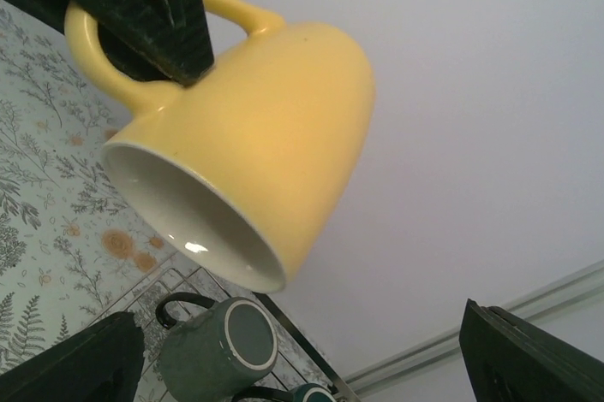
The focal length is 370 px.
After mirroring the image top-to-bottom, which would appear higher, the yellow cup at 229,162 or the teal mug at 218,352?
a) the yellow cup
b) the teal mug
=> b) the teal mug
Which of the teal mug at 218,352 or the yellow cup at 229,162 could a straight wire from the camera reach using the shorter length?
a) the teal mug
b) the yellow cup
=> b) the yellow cup
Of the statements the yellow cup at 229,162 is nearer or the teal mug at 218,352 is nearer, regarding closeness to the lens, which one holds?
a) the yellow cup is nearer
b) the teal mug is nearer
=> a) the yellow cup is nearer
